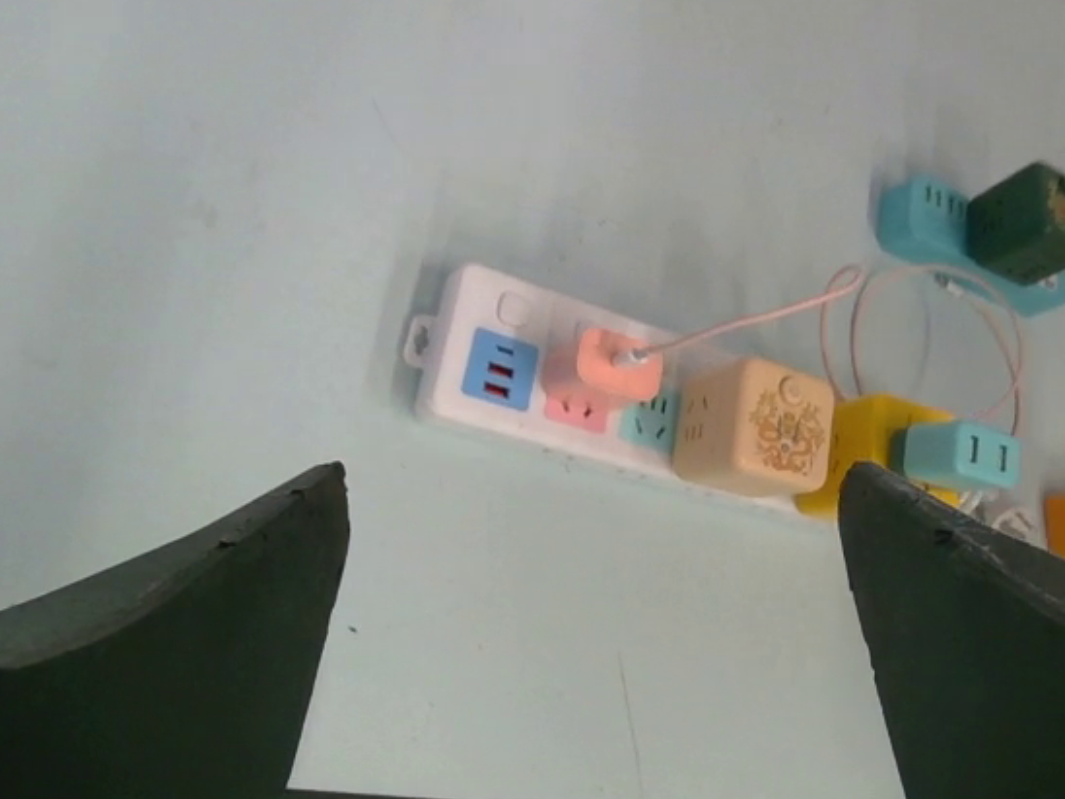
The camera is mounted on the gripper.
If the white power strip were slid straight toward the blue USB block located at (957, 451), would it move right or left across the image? Right.
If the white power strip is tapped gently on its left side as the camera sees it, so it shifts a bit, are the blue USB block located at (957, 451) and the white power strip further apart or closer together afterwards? Closer together.
